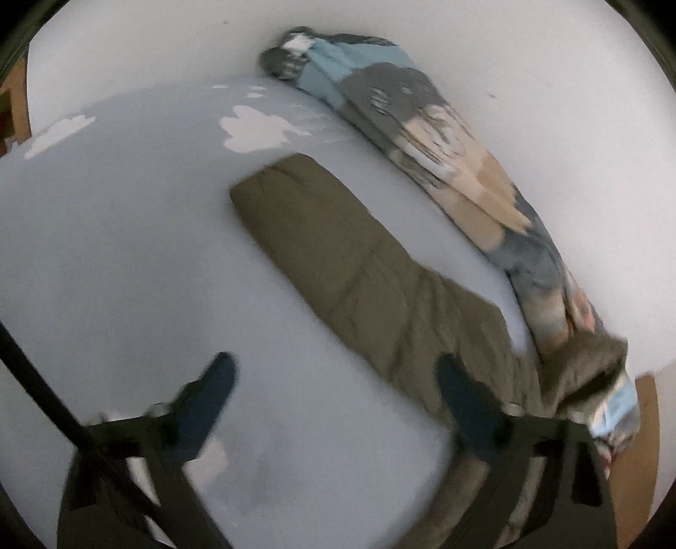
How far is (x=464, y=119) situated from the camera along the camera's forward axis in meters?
0.692

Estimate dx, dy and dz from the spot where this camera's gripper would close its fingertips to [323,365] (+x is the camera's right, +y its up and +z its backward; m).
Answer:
(-0.011, -0.039, -0.092)

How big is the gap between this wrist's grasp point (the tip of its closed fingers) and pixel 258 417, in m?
0.103

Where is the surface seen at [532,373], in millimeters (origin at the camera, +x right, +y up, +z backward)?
(375, -175, -372)

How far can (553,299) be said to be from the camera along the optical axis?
0.425m

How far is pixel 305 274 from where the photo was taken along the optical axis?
236 mm

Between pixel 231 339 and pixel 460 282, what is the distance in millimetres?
357

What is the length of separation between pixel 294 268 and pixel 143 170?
0.206 meters

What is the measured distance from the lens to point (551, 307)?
42.8 cm

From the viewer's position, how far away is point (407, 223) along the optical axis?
391mm

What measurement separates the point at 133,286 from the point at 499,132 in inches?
39.71

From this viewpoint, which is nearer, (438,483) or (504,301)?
(438,483)

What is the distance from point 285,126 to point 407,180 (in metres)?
0.249

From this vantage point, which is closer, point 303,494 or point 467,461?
point 303,494

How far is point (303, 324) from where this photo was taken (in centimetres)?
23.1

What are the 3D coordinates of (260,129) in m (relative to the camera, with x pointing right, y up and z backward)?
(-0.111, 0.225, -0.324)

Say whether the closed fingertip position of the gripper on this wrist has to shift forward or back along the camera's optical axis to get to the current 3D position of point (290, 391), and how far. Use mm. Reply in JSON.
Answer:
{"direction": "forward", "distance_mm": 67}

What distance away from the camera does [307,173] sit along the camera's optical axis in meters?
0.282

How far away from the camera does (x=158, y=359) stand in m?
0.157

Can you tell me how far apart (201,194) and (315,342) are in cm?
18.9

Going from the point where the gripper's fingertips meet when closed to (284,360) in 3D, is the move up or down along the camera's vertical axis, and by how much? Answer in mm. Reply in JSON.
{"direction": "down", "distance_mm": 30}

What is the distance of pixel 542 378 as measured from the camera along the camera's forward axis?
1.253 ft

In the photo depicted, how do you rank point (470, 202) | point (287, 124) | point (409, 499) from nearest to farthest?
point (409, 499)
point (287, 124)
point (470, 202)

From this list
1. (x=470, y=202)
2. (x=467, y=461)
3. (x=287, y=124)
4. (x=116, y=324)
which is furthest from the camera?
(x=470, y=202)

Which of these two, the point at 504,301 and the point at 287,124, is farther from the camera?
the point at 504,301

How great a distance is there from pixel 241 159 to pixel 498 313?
1.284ft

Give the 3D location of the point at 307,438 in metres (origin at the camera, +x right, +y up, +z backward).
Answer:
(-0.024, -0.128, -0.185)
